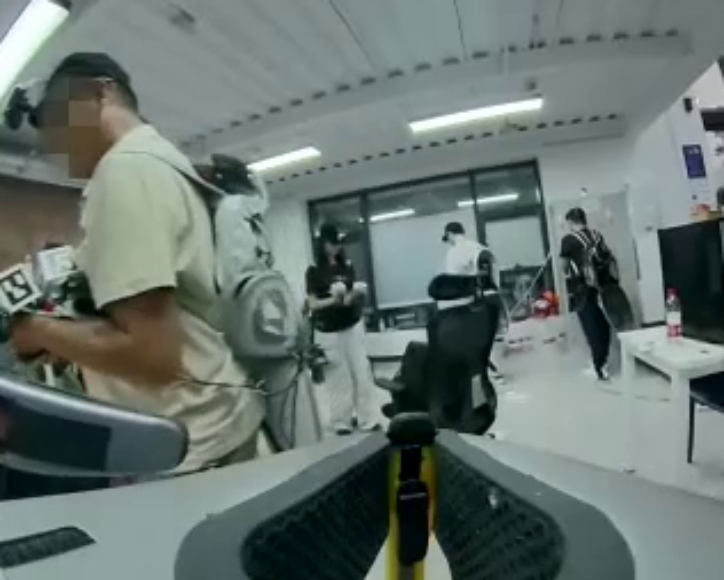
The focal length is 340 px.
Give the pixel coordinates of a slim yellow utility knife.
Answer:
(402, 578)

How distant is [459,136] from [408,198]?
3.581 feet

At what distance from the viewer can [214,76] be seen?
2.33 m

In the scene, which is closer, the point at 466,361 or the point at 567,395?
the point at 466,361

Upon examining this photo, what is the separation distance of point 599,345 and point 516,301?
5.538 ft

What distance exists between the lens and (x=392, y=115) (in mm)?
3348

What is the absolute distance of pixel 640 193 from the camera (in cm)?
326.5

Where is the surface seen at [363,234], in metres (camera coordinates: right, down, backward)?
(0.011, -0.781, -4.876)

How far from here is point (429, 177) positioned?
4442 mm

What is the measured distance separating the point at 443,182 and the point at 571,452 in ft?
12.03

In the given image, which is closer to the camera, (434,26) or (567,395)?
(434,26)

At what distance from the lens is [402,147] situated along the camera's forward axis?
4.27 m

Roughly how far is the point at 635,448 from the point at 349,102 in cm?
324.9

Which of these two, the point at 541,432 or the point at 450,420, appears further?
the point at 541,432

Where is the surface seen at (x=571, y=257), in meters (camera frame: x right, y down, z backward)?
(1.829, -0.268, -2.684)

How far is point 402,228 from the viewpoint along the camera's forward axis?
4.72 metres

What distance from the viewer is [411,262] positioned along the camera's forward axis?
472.2 cm

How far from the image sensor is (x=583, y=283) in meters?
2.60
